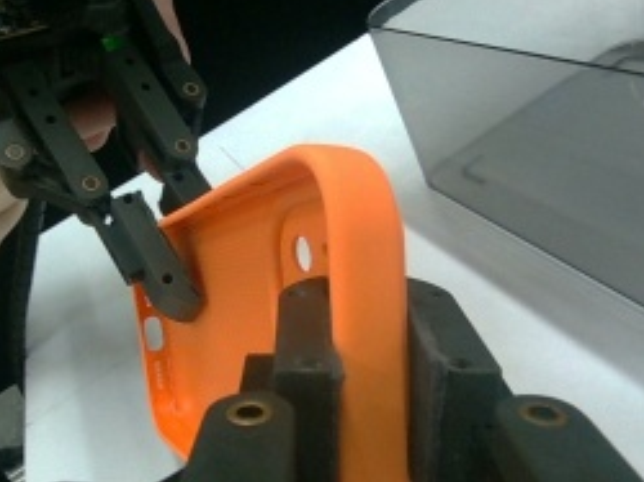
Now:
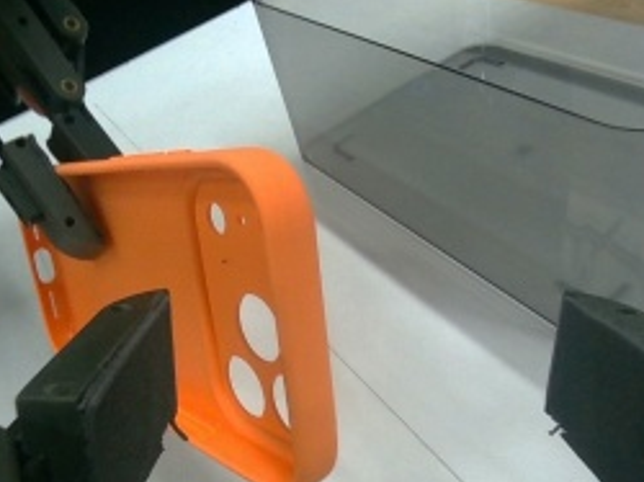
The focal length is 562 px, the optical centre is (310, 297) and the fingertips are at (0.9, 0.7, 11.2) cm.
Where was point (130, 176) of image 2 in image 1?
[220, 213]
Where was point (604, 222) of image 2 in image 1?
out of view
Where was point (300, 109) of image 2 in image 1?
[423, 133]
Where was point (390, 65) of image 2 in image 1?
[523, 75]
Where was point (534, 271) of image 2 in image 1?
out of view
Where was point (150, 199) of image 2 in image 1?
[239, 239]
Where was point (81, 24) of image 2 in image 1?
[200, 89]
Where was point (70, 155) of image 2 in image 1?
[173, 208]
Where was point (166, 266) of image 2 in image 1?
[255, 319]
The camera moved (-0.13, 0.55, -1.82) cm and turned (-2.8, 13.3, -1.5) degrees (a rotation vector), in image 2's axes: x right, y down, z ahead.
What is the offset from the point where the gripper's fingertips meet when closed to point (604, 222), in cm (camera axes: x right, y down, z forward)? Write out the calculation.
In image 1: out of view, so can't triangulate
Depth by eye ≈ 17.3 cm
Right of the camera = (x − centre x) × depth ÷ focal length = (604 − 310) × 17.3 ÷ 562 = 9.1 cm
Down from the camera = (y − centre y) × depth ÷ focal length = (222 − 297) × 17.3 ÷ 562 = -2.3 cm
From the fingertips = (right, down, depth) − fingertips = (9.1, -2.3, 17.3) − (0.9, 0.7, 11.2) = (8.2, -3.0, 6.1) cm
If I closed now, would that point be between the fingertips? no
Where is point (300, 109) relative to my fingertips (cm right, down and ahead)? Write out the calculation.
In image 1: (423, 133)
Lens distortion: small
Corrected for the turn = (423, 133) rotated by (2.8, -13.3, 1.5) degrees = (296, 108)
Shift in x = 296 − 300 = -4 px, too small to triangulate
Depth by eye ≈ 30.7 cm
Right of the camera = (x − centre x) × depth ÷ focal length = (300 − 310) × 30.7 ÷ 562 = -0.5 cm
Down from the camera = (y − centre y) × depth ÷ focal length = (109 − 297) × 30.7 ÷ 562 = -10.3 cm
From the fingertips = (right, down, depth) − fingertips = (-0.5, -10.3, 30.7) − (0.9, 0.7, 11.2) = (-1.4, -11.0, 19.5) cm
If I closed now, would that point be between the fingertips? no
